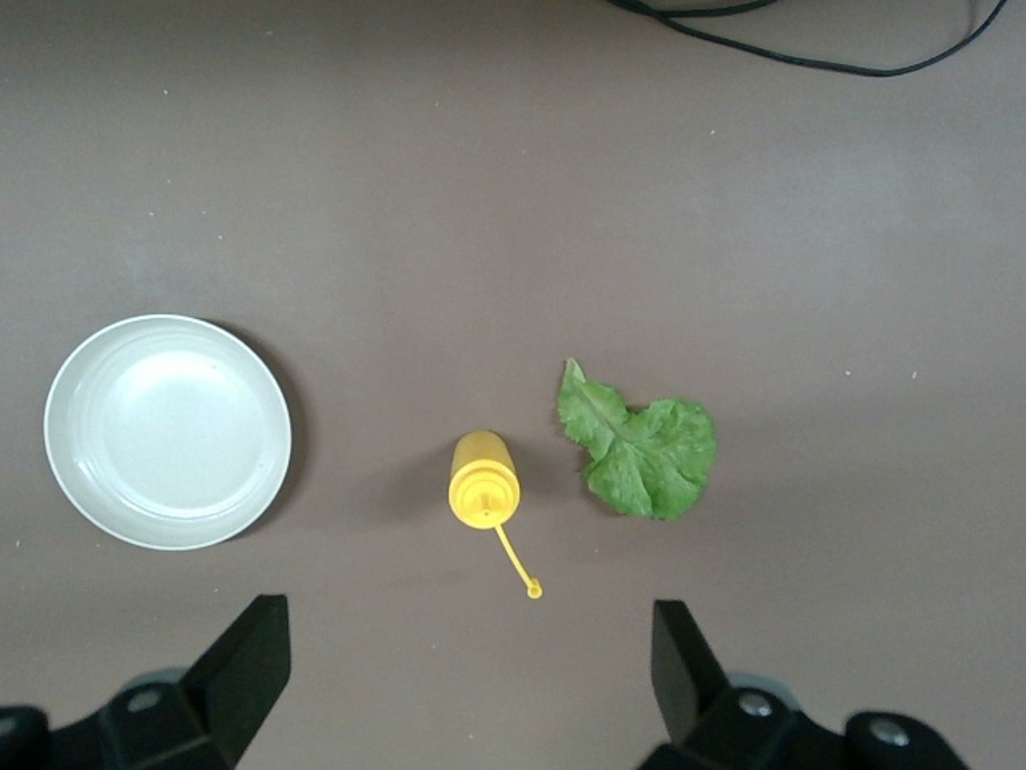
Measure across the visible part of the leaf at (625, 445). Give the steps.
Real size ~ 13.9 cm
Opposite edges: (562, 424), (706, 474)
Size in the image = sqrt((706 - 562)**2 + (474 - 424)**2) = 152 px
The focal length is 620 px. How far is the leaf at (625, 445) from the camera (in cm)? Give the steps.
Distance from the camera = focal length * real size / size in the image = 620 * 13.9 / 152 = 56.7 cm
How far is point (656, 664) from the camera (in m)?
0.143
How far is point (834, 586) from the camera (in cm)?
59.0
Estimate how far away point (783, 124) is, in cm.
54.3
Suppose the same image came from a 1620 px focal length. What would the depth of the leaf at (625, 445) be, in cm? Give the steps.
Distance from the camera = focal length * real size / size in the image = 1620 * 13.9 / 152 = 148.1 cm
